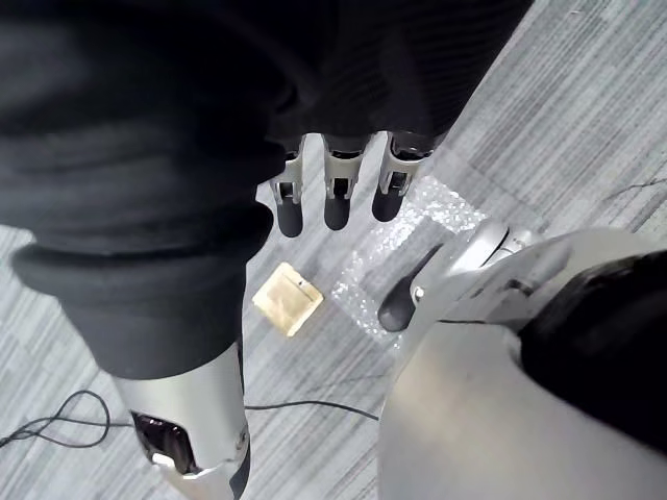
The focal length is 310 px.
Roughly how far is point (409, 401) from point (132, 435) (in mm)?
891

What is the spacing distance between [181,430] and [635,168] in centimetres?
75.1

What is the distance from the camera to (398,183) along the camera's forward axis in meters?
0.160

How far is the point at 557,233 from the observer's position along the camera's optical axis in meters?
0.555

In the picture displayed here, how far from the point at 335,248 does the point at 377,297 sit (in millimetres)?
127

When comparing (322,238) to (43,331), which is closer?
(322,238)

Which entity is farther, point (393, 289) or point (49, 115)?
point (393, 289)

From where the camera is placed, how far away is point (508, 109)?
22.17 inches

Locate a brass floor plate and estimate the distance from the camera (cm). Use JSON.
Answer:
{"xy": [288, 298], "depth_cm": 65.4}

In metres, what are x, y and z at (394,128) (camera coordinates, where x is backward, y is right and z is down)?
(-0.092, 0.021, -0.039)

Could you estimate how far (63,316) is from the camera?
0.822 meters

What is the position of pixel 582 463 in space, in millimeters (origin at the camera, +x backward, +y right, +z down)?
(-73, 62, 48)

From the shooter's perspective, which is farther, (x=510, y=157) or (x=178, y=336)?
(x=510, y=157)

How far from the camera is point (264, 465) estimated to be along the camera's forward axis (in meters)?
0.682

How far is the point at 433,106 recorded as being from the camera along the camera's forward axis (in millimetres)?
84

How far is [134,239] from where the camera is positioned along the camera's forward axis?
47mm

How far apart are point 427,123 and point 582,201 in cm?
62.2

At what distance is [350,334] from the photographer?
2.038 ft
